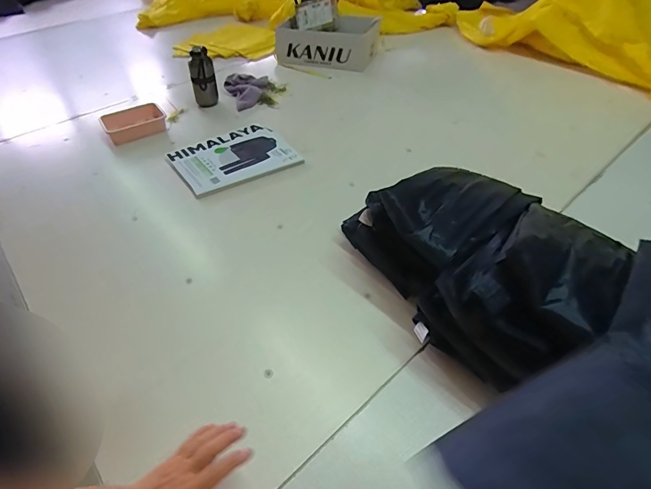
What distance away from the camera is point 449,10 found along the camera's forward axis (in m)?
1.804

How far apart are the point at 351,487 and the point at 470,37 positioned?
172.1 cm

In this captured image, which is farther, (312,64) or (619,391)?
(312,64)

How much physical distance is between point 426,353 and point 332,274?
20.8 centimetres

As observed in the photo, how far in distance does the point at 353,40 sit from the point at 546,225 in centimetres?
113.2

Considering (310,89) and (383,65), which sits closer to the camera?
(310,89)

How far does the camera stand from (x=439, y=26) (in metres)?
1.766

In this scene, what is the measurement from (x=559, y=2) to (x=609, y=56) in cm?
26.5

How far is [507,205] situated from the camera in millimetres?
650

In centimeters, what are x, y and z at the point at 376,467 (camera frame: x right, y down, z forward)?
(6.1, 27.9, 48.3)

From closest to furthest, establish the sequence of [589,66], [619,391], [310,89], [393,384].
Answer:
[619,391]
[393,384]
[310,89]
[589,66]

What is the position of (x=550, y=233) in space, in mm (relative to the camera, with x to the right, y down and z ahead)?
(284, -14, 520)

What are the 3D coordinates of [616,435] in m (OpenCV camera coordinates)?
(0.175, 0.116, 0.251)

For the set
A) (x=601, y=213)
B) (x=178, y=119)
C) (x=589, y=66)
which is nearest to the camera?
(x=601, y=213)

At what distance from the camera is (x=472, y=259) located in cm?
55.4

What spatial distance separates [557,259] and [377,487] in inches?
13.87

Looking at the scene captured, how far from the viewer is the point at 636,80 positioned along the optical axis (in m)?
1.274

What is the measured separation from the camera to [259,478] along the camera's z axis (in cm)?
46.6

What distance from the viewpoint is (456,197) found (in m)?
0.634

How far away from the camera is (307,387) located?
55.3 centimetres

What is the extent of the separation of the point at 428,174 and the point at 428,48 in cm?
116.3

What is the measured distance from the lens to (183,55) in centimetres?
156.0

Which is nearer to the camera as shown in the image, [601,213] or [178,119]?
[601,213]
